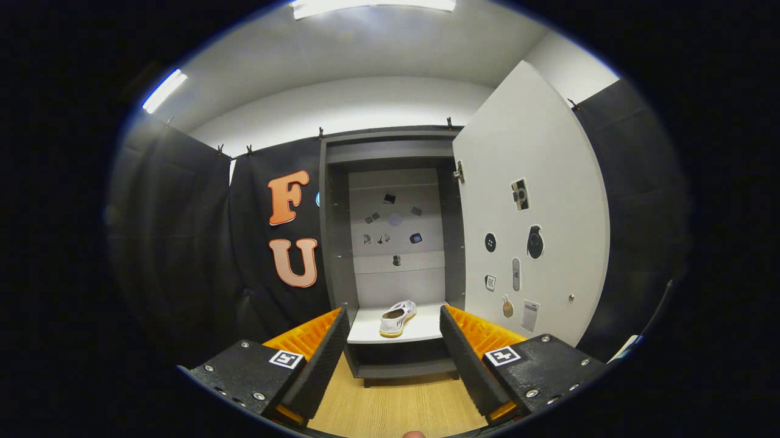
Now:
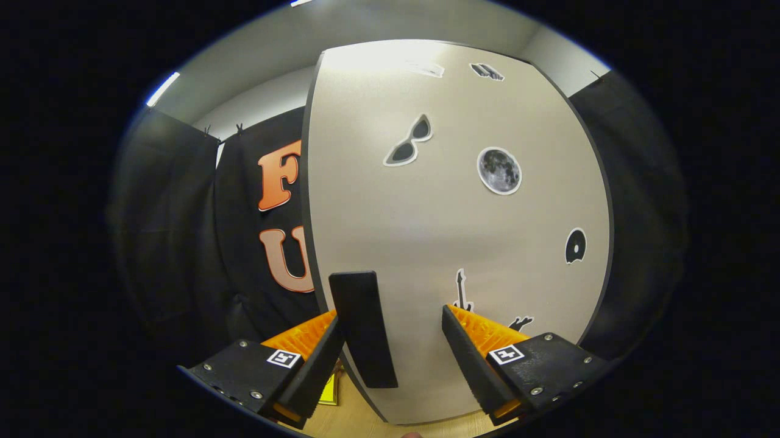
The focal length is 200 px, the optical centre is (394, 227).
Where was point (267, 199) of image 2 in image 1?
[276, 216]
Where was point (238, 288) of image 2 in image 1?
[247, 285]
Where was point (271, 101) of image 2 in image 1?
[278, 122]
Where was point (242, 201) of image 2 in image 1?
[253, 214]
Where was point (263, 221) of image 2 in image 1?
[272, 232]
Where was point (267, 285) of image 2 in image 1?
[273, 282]
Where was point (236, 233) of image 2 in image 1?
[248, 240]
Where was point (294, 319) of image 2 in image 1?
[294, 313]
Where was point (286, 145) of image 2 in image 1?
[293, 173]
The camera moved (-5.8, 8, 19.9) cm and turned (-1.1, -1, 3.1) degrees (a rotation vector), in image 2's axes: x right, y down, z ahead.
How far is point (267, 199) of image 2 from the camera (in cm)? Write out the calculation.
In image 1: (276, 216)
Lens distortion: too large to triangulate
Depth by eye ≈ 71.0 cm
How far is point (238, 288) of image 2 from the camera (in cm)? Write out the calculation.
In image 1: (247, 285)
Lens distortion: too large to triangulate
Depth by eye ≈ 69.2 cm
